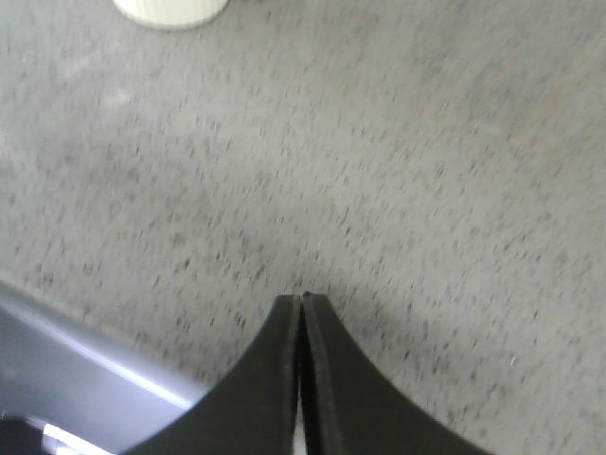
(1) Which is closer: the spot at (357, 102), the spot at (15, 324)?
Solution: the spot at (15, 324)
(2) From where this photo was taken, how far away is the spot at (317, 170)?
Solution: 25.6 cm
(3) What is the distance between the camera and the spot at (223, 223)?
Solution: 23.6 cm
